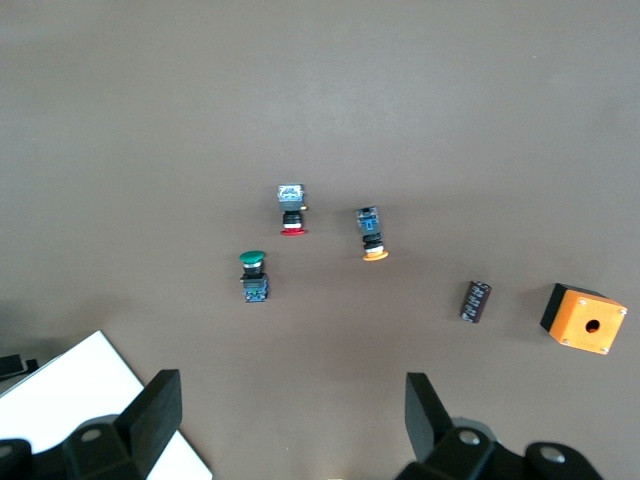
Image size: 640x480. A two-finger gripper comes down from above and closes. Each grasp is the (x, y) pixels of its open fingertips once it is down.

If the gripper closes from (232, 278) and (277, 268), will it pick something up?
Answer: Yes

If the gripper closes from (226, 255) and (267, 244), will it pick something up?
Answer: No

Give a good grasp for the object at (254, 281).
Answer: [[237, 276], [273, 274]]

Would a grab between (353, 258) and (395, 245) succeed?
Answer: Yes

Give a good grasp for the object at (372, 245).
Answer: [[354, 234], [385, 227]]

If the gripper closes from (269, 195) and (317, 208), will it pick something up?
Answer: Yes

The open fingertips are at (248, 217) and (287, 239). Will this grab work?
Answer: No

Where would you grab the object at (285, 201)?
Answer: [[276, 209], [313, 207]]

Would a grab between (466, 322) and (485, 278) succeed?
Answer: Yes

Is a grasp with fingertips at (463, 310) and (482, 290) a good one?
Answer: No

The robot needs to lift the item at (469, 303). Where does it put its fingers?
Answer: [[456, 296], [487, 307]]

